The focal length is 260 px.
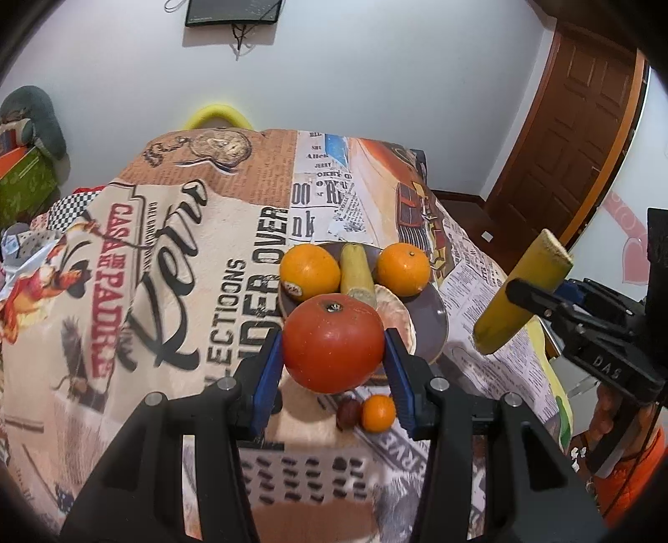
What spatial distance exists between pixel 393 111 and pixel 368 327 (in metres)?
1.486

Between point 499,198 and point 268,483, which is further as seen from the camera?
point 499,198

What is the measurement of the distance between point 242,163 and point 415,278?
1.160ft

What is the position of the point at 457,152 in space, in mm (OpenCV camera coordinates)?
(899, -852, 1583)

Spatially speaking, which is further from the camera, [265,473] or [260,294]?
[260,294]

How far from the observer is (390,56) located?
3.149ft

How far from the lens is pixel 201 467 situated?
1.61 inches

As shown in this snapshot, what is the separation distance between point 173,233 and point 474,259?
453 mm

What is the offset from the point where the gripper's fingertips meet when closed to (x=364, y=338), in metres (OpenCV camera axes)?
(0.013, -0.006, -0.027)

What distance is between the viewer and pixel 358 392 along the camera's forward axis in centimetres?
21.6

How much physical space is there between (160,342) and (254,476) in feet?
0.484

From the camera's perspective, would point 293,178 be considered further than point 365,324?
Yes

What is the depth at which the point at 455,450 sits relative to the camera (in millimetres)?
48

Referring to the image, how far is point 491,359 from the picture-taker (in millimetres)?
266

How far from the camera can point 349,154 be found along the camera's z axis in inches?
19.85

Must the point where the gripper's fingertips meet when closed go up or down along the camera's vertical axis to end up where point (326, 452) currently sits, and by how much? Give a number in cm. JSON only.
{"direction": "down", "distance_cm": 11.3}

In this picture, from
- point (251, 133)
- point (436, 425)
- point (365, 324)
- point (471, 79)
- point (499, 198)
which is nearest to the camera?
point (436, 425)

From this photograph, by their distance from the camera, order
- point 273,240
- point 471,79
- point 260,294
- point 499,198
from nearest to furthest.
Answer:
point 260,294 → point 273,240 → point 471,79 → point 499,198

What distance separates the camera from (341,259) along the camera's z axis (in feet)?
0.961

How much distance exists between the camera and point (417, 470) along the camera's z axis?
16.2cm

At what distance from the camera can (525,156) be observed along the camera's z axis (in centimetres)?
146.4

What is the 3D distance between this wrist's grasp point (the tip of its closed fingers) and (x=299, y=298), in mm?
121

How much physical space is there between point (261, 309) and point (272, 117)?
3.808 feet

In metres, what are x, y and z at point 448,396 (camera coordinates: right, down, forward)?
(0.036, 0.040, 0.068)

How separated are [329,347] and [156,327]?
0.204 m

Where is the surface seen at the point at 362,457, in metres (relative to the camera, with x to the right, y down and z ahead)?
(0.023, 0.156, 0.169)

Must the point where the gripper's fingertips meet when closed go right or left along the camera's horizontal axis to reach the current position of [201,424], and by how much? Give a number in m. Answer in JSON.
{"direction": "left", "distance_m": 0.037}
